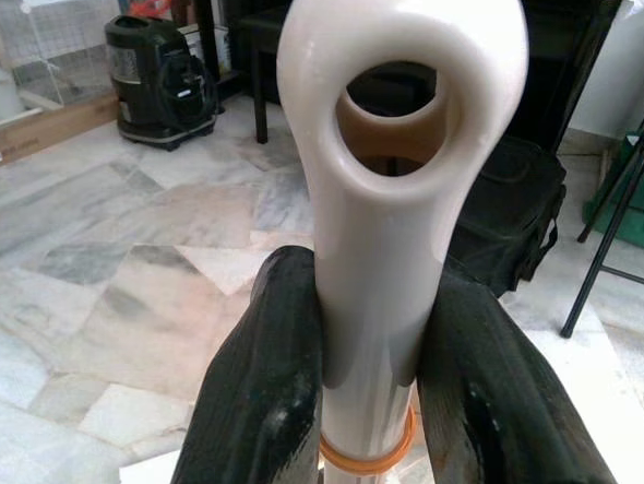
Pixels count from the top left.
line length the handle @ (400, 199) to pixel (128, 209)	1.38 metres
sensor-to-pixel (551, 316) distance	1.08 metres
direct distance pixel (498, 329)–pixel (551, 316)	1.16 metres
